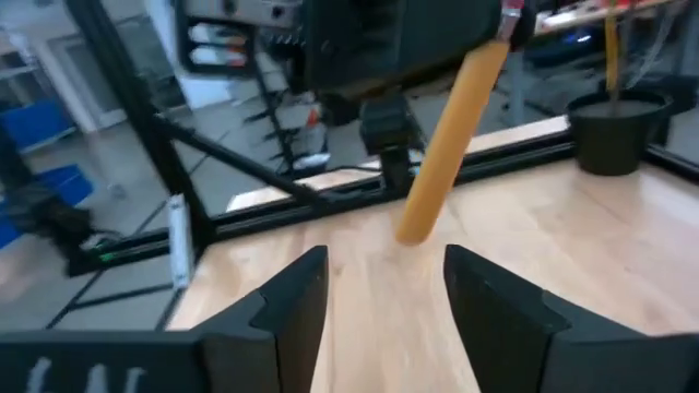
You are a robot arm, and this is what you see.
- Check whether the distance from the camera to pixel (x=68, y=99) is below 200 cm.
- No
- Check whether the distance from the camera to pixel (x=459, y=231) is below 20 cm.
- No
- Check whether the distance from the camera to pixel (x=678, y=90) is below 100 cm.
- No
